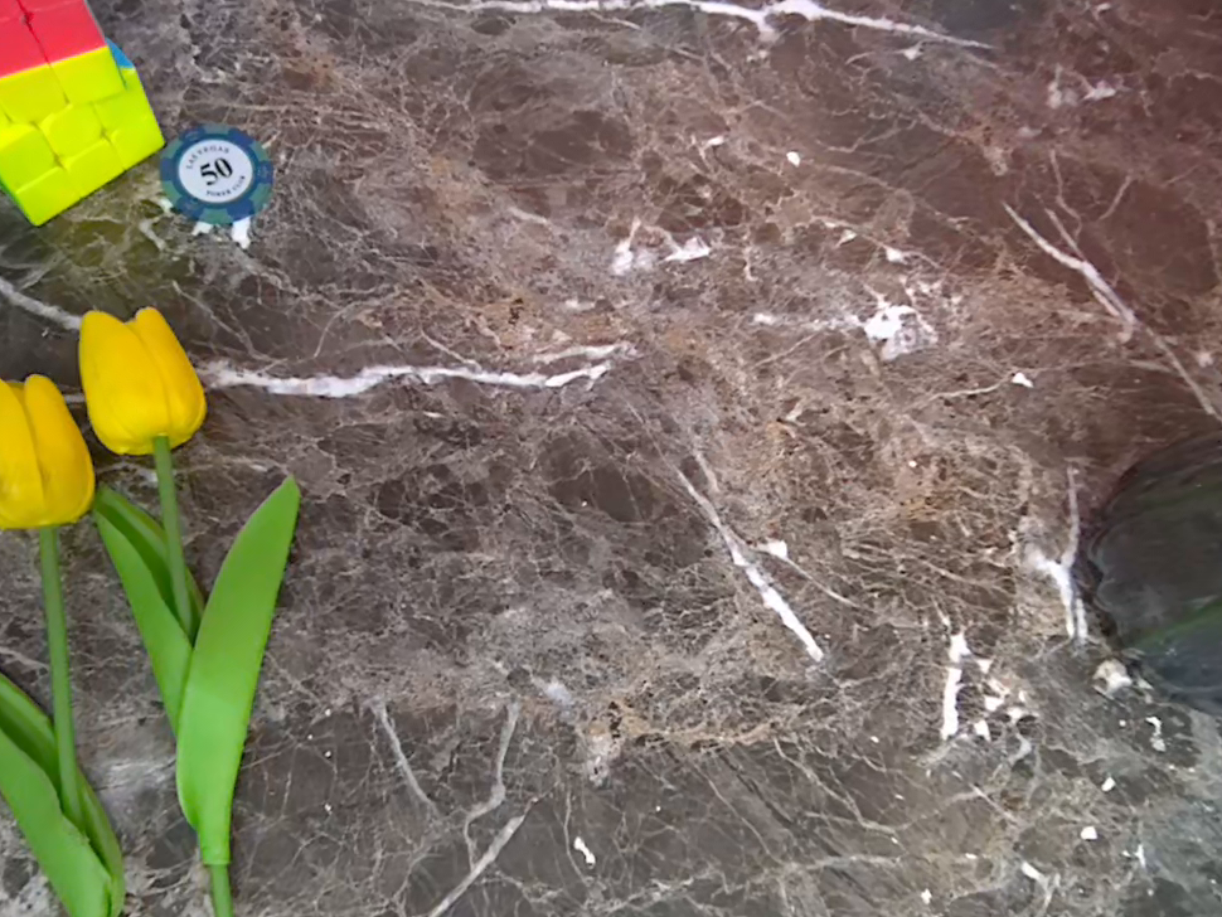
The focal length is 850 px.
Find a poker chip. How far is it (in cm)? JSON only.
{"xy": [213, 165], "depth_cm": 32.3}
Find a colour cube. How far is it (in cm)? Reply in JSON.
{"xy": [28, 87], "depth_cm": 26.6}
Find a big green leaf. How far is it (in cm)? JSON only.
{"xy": [3, 722], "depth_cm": 25.3}
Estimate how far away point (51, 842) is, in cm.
23.9
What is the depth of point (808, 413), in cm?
34.5
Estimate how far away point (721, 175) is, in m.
0.371
